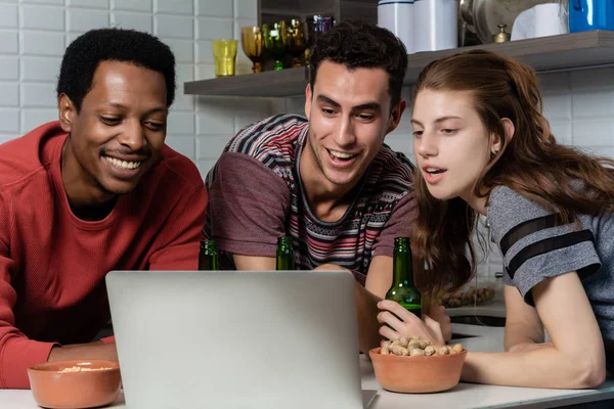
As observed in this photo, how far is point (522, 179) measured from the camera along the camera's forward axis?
1.55m

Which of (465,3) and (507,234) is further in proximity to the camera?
(465,3)

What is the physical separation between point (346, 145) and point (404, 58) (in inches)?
11.0

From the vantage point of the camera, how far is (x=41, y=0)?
336cm

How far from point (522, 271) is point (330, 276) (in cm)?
43

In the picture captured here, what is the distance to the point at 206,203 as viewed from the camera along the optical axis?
2.09 metres

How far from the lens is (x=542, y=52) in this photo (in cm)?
233

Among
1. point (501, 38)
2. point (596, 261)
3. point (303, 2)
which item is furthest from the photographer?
point (303, 2)

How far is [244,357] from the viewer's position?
1190 mm

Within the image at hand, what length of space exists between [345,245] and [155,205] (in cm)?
45

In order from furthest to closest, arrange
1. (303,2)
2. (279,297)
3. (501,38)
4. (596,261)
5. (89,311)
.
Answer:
1. (303,2)
2. (501,38)
3. (89,311)
4. (596,261)
5. (279,297)

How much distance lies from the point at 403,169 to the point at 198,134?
61.5 inches

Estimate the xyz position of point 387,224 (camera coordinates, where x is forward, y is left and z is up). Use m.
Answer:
(2.18, -0.18, -0.04)

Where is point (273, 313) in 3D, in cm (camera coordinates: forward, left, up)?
(117, 4, -13)

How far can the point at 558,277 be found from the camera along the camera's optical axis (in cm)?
144

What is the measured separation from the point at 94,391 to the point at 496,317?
1272 millimetres

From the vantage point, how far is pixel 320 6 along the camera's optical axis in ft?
11.1

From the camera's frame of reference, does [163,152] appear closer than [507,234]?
No

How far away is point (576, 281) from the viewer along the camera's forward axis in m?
1.45

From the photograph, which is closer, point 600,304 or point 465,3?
point 600,304

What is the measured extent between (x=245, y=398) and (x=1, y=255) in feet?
2.57

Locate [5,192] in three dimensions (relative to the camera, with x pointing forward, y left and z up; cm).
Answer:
(180, 56, 2)

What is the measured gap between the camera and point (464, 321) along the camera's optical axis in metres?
2.35
